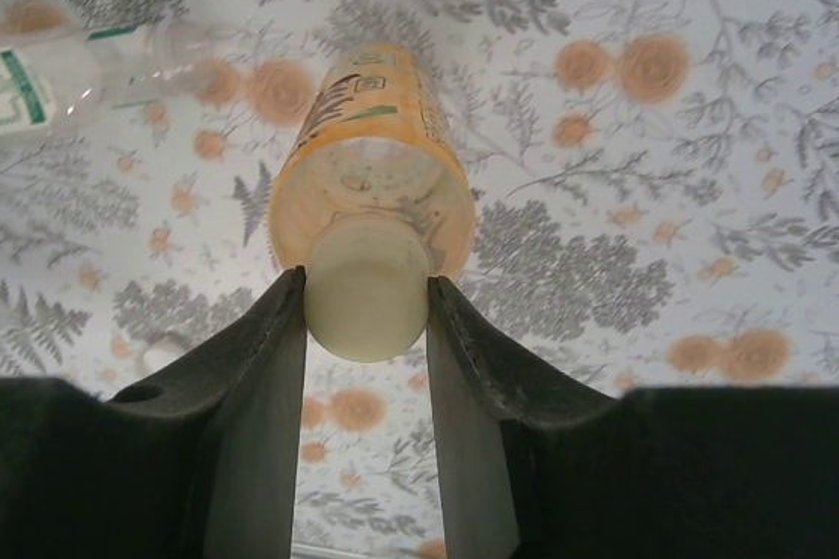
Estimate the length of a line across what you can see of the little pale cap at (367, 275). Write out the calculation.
Real size ≈ 3.5 cm
Opposite edges: (362, 360), (371, 216)
Apparent size = sqrt((371 - 362)^2 + (360 - 216)^2) = 144 px
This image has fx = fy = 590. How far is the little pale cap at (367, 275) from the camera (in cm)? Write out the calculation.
Depth = focal length * real size / apparent size = 590 * 3.5 / 144 = 14.3 cm
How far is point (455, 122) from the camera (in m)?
0.357
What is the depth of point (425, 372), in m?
0.425
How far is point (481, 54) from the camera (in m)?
0.341
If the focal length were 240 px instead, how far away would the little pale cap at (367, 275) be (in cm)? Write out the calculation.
Depth = focal length * real size / apparent size = 240 * 3.5 / 144 = 5.8 cm
